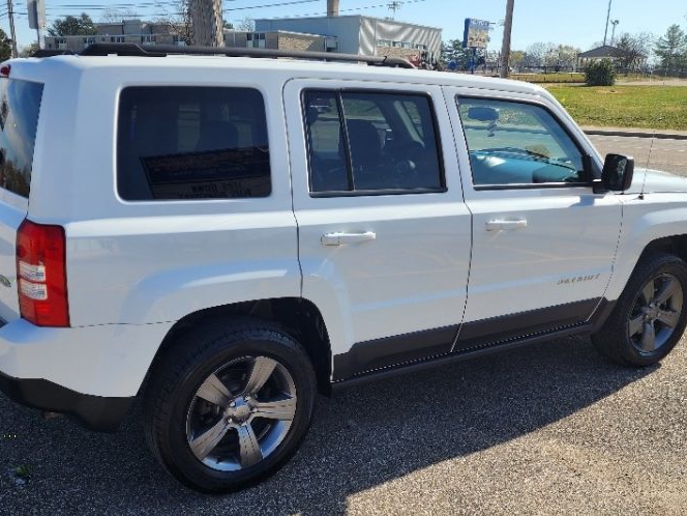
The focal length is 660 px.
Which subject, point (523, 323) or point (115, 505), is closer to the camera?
point (115, 505)

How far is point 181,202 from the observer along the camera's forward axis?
2.70 metres

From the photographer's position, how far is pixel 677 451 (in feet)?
12.1

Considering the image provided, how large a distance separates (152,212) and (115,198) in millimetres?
155

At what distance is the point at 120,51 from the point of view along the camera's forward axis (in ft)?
9.30

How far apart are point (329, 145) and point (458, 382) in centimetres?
198

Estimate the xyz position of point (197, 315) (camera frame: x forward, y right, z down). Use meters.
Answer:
(2.82, -0.63, 0.25)

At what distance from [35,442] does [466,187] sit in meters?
2.61

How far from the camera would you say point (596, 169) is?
164 inches

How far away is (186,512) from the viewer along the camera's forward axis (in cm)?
286

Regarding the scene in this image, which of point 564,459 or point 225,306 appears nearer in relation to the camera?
point 225,306

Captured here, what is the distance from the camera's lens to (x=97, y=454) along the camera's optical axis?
3241 millimetres

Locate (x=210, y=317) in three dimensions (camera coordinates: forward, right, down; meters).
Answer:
(2.89, -0.59, 0.26)

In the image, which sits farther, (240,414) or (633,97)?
(633,97)

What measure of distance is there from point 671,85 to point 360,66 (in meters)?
63.7

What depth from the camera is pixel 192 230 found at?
105 inches

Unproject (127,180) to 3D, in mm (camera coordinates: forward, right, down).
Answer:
(2589, -856, -306)

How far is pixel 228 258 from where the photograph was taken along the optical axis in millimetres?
2759

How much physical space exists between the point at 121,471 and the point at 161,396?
692mm

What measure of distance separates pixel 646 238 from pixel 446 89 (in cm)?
176

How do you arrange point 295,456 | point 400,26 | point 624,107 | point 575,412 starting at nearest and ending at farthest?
point 295,456, point 575,412, point 624,107, point 400,26

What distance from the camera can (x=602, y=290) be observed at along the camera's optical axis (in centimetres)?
429

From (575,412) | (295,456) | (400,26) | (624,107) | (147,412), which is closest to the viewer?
(147,412)
